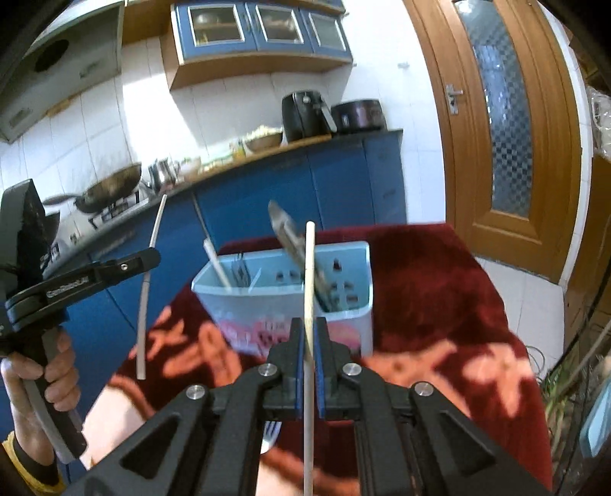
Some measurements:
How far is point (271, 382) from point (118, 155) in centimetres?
Straight line: 124.7 cm.
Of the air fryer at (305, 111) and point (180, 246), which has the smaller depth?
Should be point (180, 246).
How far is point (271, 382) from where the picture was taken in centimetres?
The depth is 7.3 cm.
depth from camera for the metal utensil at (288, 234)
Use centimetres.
Looks like 23.7 cm.
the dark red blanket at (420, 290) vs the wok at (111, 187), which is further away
It's the wok.
